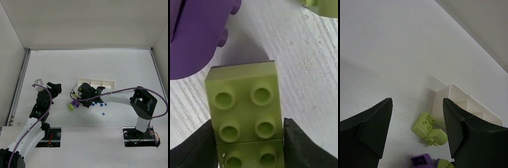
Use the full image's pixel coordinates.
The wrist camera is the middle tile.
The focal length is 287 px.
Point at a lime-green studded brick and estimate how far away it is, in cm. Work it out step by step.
Position in the image: (246, 108)
Edge pixels: (240, 65), (247, 141)
Apparent size = sqrt((247 - 240)^2 + (141 - 65)^2) = 76 px
Real size ≈ 3.5 cm
Depth = focal length * real size / apparent size = 287 * 3.5 / 76 = 13.2 cm
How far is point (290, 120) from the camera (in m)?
0.140
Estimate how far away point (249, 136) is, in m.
0.129
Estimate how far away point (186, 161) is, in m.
0.091
